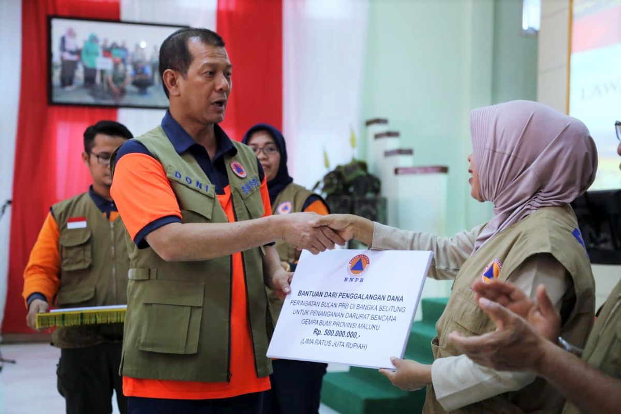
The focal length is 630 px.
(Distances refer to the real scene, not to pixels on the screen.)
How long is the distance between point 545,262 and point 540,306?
0.80 feet

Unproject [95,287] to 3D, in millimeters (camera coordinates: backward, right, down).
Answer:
(-2820, -958, 359)

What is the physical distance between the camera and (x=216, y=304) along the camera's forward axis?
65.4 inches

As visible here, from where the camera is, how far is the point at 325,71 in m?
7.37

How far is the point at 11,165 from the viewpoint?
6.44m

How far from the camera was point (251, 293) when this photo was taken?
1741mm

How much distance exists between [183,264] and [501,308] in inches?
34.7

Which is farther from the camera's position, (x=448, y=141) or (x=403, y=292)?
(x=448, y=141)

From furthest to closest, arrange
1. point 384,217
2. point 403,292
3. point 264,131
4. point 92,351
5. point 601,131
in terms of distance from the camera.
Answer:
point 384,217
point 601,131
point 264,131
point 92,351
point 403,292

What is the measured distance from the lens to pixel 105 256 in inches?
113

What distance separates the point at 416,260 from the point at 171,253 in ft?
2.03

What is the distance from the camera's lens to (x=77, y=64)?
21.6ft

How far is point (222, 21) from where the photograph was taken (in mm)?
7078

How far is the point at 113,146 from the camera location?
302cm

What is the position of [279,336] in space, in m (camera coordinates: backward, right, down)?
(-1.72, -0.08, 0.35)

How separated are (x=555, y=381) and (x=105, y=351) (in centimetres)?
217

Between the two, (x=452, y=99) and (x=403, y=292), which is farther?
(x=452, y=99)

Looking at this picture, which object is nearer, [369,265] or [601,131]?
[369,265]

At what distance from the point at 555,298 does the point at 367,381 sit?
316 centimetres

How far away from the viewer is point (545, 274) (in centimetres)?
134

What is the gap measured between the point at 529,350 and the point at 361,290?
0.63 meters

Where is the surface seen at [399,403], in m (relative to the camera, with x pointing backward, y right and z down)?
(-3.89, 0.55, 1.21)

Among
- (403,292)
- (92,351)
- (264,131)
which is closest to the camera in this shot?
(403,292)
